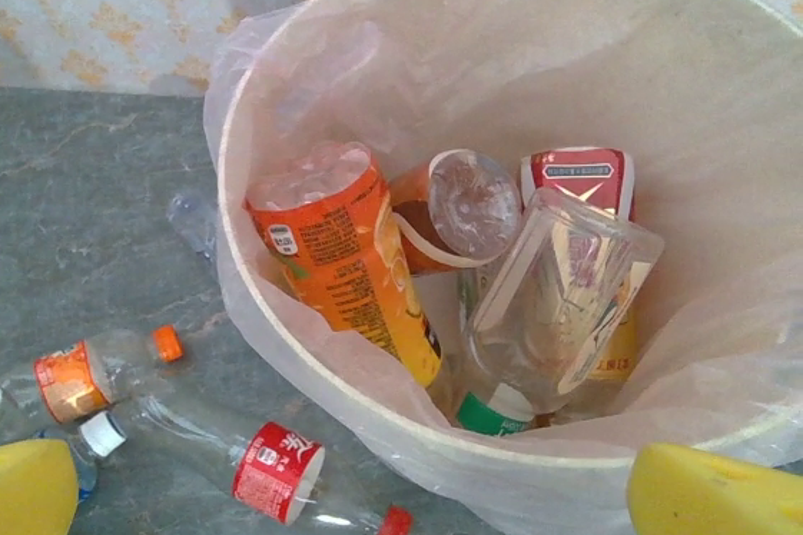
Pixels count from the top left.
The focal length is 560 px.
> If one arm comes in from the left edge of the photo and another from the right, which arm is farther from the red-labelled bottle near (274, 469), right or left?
Right.
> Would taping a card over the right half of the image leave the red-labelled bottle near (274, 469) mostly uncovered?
Yes.
